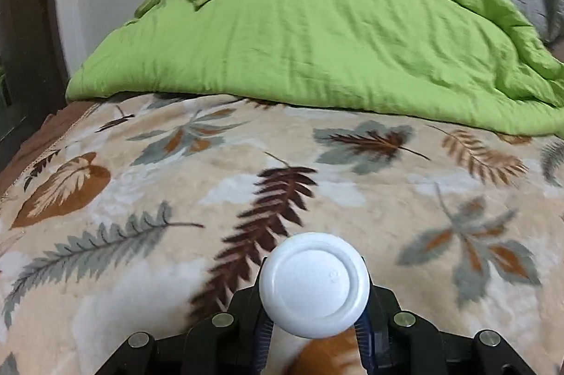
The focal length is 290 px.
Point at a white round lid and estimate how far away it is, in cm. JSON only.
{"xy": [314, 279], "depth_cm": 7.3}
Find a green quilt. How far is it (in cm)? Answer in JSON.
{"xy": [293, 12], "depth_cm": 43.4}
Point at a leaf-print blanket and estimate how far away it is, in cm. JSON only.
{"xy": [154, 210], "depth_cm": 24.5}
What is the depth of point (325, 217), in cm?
26.8
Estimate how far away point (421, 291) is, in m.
0.210
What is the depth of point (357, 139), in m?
0.387
